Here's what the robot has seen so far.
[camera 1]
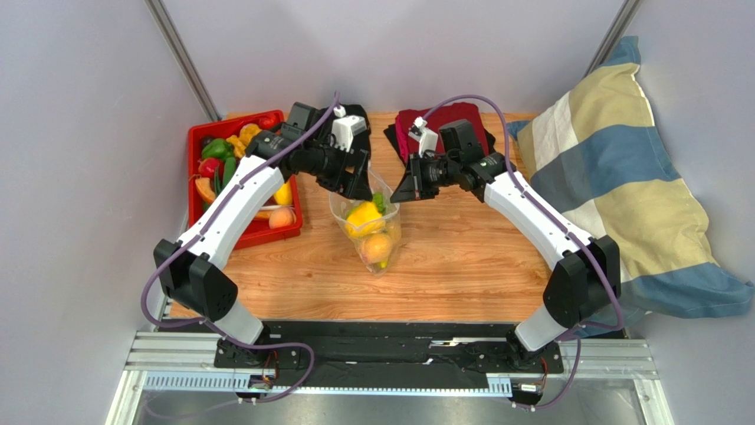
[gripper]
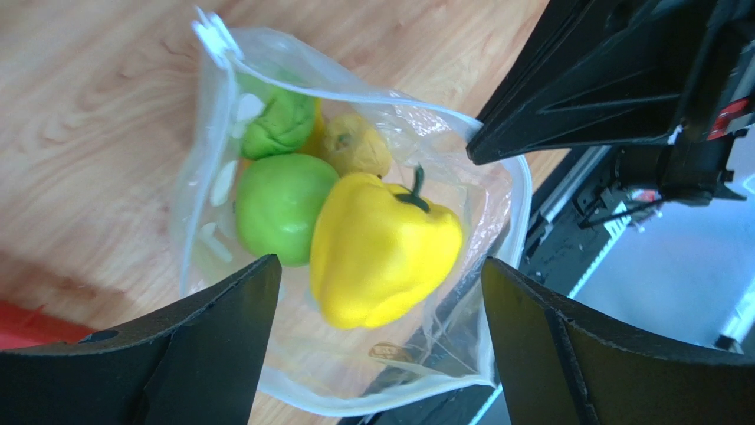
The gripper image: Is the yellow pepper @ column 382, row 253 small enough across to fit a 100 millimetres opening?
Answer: yes
